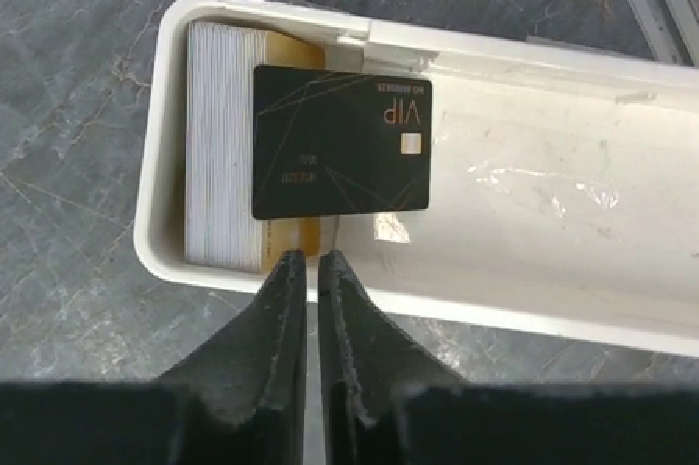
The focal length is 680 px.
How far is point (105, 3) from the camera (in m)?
0.286
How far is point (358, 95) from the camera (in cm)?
25.2
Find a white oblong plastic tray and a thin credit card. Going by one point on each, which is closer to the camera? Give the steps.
White oblong plastic tray: pixel (688, 211), depth ≈ 28.3 cm
Thin credit card: pixel (344, 122), depth ≈ 24.9 cm
Compare the depths: 24.9 < 28.3
Answer: thin credit card
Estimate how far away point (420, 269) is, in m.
0.283
